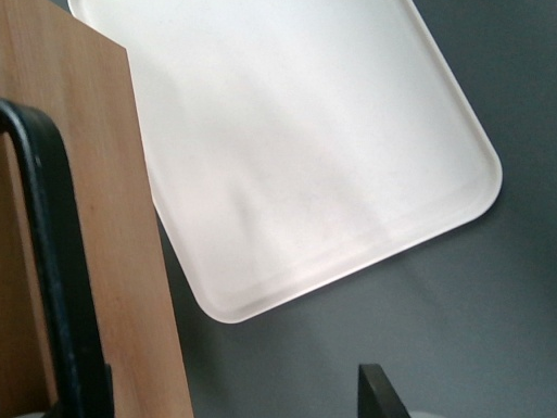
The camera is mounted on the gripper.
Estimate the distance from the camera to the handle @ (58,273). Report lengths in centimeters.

9.6

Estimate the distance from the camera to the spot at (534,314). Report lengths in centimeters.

30.8

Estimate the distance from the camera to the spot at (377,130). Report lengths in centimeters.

33.8

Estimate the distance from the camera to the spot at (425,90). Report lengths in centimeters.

32.9

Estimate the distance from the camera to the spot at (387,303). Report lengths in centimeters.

33.8

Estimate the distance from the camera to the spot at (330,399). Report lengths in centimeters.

35.1

